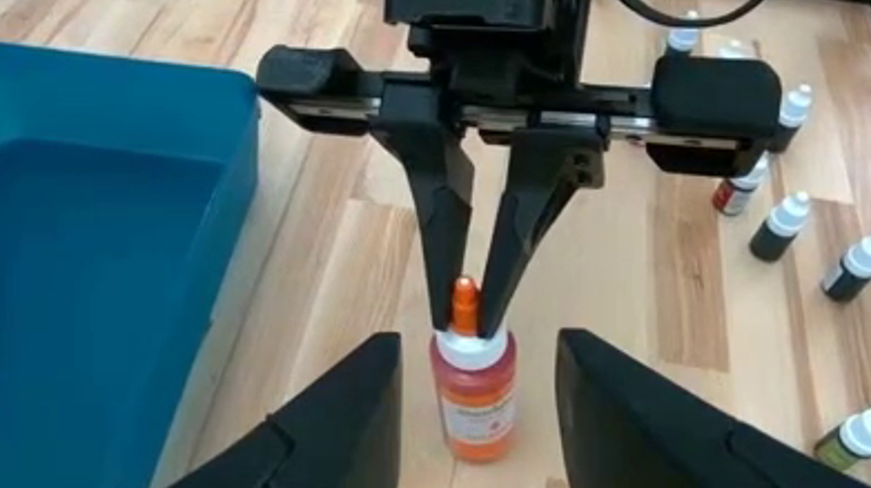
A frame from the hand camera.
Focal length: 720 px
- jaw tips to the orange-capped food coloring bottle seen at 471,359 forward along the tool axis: 5.5 in.
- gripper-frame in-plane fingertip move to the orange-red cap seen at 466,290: Right by 0.2 in / down by 2.0 in.
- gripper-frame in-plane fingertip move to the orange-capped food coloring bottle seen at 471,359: Right by 0.3 in / down by 3.1 in.
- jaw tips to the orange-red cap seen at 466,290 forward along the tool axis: 5.5 in.
